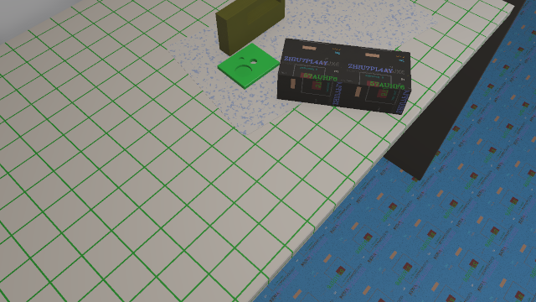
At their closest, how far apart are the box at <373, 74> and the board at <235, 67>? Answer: Approximately 1 cm
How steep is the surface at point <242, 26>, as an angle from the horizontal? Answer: Approximately 90 deg
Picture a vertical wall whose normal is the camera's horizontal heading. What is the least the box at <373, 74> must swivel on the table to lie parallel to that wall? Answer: Approximately 10 deg
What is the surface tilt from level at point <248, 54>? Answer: Approximately 1 deg
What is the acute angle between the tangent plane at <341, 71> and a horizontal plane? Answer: Approximately 0 deg
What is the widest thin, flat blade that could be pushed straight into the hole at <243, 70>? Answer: Approximately 4 cm
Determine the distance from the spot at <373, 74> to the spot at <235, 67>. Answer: Approximately 28 cm
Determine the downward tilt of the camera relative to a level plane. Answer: Approximately 56 deg
